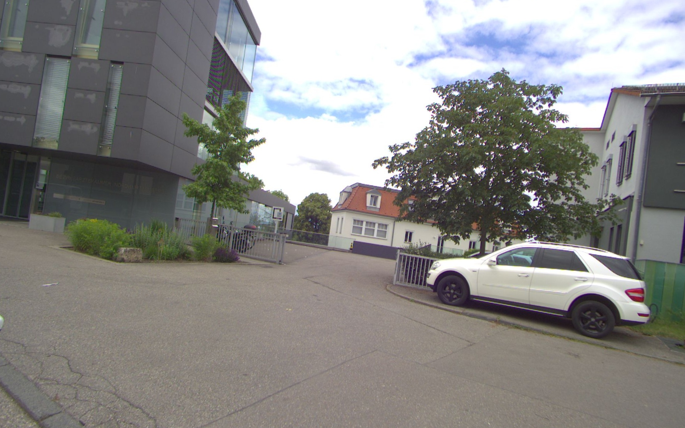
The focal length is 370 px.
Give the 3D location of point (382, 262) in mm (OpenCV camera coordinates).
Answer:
(2521, 2964, 23190)

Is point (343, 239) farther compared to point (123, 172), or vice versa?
point (343, 239)

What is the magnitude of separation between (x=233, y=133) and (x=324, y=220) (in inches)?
2245

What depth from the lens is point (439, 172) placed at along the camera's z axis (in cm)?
1122

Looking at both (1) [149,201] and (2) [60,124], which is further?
(1) [149,201]

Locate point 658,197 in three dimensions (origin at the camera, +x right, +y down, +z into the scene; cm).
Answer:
(1143, -58, 1313)

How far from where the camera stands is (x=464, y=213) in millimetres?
12008

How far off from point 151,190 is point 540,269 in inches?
597

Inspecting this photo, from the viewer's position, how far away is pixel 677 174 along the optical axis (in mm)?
12979

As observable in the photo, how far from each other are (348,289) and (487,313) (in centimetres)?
350

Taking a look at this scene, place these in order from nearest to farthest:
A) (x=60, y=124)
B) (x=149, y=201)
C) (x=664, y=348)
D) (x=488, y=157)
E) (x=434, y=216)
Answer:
(x=664, y=348)
(x=488, y=157)
(x=434, y=216)
(x=60, y=124)
(x=149, y=201)

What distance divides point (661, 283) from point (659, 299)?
19.1 inches

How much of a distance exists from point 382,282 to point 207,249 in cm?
570

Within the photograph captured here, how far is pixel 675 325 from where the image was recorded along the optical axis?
32.0 ft

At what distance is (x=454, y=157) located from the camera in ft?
38.5

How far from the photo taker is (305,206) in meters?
70.3

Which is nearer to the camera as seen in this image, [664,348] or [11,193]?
[664,348]

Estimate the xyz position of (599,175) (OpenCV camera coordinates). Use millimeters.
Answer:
(15275, -2162, 21618)

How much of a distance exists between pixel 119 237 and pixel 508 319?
9433 millimetres

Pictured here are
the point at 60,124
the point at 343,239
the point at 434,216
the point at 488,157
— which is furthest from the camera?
the point at 343,239

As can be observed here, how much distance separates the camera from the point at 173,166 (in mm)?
15041

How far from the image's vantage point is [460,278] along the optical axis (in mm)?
8766

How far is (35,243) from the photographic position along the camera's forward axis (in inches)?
372
